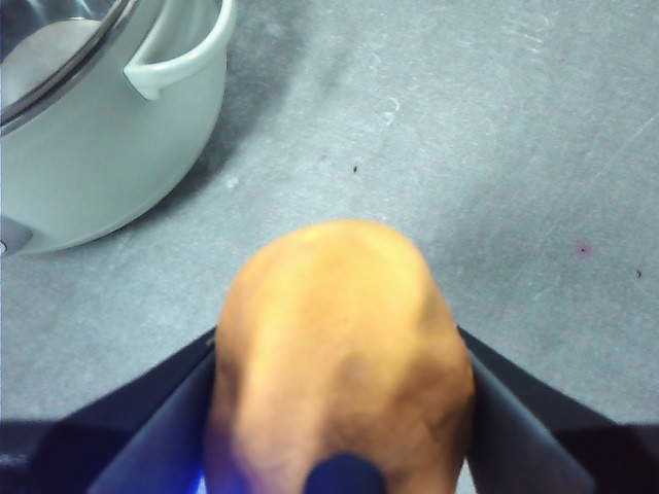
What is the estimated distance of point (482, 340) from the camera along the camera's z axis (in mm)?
292

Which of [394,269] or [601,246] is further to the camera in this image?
[601,246]

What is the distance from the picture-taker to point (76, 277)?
31.0cm

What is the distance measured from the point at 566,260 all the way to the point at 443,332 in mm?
243

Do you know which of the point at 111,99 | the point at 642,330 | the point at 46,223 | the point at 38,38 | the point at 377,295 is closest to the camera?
the point at 377,295

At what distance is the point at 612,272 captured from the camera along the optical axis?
300mm

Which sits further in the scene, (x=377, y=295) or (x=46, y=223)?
(x=46, y=223)

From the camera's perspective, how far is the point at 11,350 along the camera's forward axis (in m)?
0.299

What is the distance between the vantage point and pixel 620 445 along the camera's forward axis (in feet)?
0.203

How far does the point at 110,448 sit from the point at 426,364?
0.054 m

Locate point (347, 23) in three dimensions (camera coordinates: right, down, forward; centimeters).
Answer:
(0.7, -17.0, 35.6)

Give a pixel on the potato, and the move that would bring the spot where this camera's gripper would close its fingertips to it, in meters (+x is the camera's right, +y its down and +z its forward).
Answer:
(340, 360), offset (0.001, -0.006, -0.053)

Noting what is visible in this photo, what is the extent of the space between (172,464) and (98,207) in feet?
0.683

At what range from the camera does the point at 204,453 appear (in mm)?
103

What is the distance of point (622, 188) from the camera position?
12.36 inches

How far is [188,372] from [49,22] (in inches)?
14.44

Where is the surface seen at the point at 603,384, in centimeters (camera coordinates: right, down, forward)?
(16.2, 8.5, 28.3)

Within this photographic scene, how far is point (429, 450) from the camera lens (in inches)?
3.32
